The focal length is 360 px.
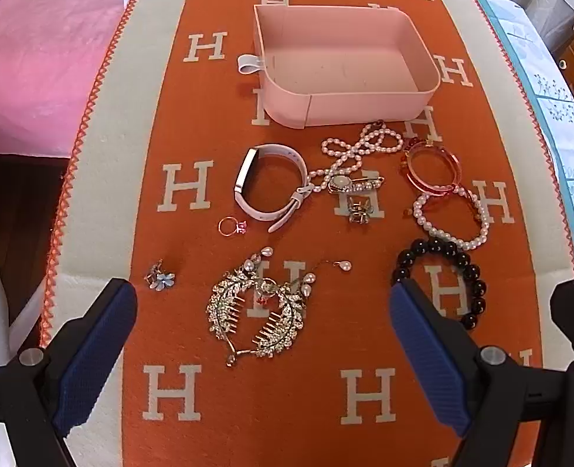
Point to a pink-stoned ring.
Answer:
(231, 227)

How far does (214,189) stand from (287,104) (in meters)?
0.095

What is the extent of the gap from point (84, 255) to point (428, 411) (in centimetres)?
31.0

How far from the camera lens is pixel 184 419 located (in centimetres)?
23.9

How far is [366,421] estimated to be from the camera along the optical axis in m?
0.250

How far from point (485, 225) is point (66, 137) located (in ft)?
2.466

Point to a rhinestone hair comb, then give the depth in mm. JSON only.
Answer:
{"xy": [257, 315], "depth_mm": 270}

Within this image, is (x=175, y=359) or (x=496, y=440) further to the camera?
(x=175, y=359)

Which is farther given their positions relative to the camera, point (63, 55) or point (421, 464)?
point (63, 55)

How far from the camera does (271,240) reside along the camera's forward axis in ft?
0.950

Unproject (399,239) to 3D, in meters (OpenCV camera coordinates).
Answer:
(0.096, 0.007, 0.299)

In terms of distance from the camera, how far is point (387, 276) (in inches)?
11.35

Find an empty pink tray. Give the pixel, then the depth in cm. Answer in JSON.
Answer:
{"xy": [280, 97], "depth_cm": 29.0}

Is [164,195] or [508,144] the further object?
[508,144]

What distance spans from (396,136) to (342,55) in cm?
11.5

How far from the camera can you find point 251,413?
24.6 cm

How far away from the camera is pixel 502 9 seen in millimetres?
442

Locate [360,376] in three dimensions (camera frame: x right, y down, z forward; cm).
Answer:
(5.7, 11.2, 26.1)

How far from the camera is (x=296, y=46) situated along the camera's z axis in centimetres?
35.6

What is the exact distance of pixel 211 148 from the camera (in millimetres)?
311
